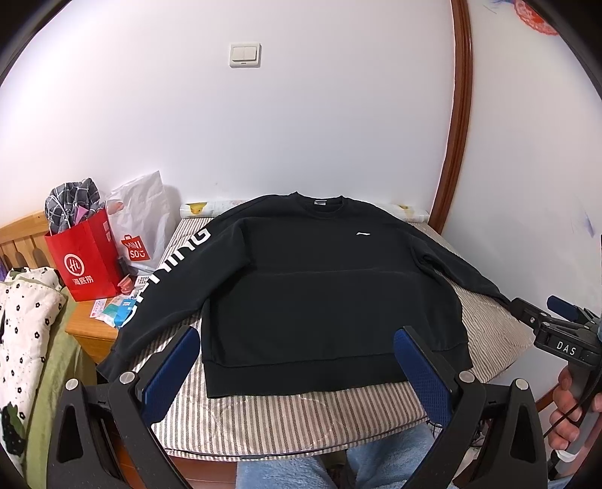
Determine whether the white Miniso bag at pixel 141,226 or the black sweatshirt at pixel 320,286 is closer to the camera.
The closer one is the black sweatshirt.
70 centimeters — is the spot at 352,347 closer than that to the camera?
Yes
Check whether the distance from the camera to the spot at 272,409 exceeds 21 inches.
No
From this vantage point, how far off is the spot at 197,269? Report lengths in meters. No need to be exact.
Approximately 0.42 meters.
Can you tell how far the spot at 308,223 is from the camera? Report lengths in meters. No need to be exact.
0.66 meters, roughly.
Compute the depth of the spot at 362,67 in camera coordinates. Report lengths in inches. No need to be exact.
I'd say 21 inches.
